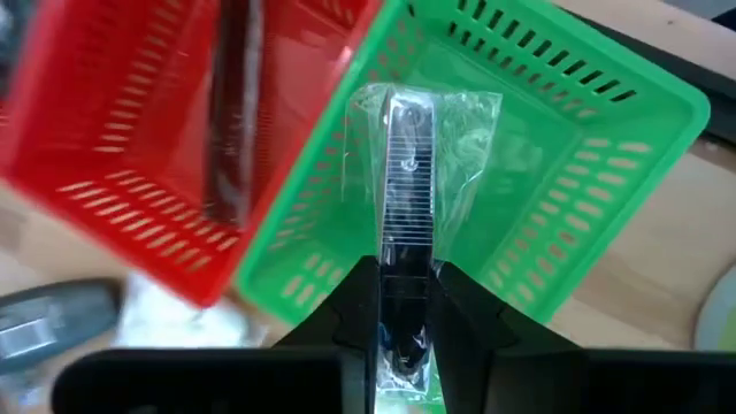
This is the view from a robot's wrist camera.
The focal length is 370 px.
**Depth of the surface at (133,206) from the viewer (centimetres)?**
18.4 cm

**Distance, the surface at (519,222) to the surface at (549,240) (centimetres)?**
2.6 cm

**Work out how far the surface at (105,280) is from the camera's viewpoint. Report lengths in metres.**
0.222 m

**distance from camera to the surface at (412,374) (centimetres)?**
9.2 cm

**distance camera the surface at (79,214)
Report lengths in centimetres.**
16.3 cm

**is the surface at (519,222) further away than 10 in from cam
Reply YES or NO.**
NO

